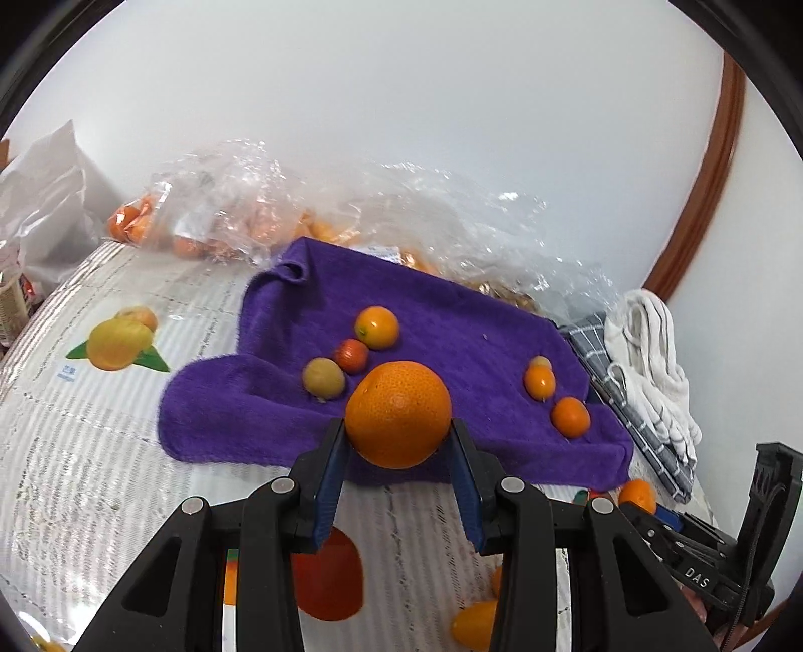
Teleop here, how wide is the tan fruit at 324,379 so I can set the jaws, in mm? 27 millimeters
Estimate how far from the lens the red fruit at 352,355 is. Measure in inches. 8.1 inches
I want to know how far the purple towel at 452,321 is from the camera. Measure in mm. 333 millimeters
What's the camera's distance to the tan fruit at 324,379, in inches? 7.1 inches
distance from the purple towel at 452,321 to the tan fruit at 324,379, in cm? 19.1 centimeters
